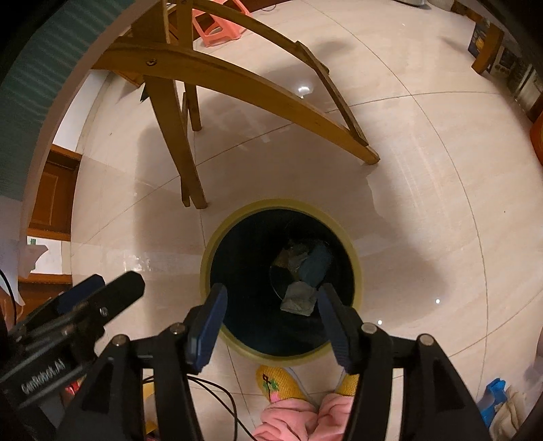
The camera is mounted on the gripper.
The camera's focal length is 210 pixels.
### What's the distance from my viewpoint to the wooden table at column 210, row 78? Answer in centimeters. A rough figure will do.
16 centimeters

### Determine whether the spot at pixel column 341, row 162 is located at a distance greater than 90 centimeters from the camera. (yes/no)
no

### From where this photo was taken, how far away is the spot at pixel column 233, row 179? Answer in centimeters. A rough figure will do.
59 centimeters

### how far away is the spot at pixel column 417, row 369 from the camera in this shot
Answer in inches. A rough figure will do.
2 inches

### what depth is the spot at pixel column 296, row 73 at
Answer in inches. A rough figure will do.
23 inches

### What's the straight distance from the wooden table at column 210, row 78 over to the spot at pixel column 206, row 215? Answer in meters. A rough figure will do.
0.48 meters

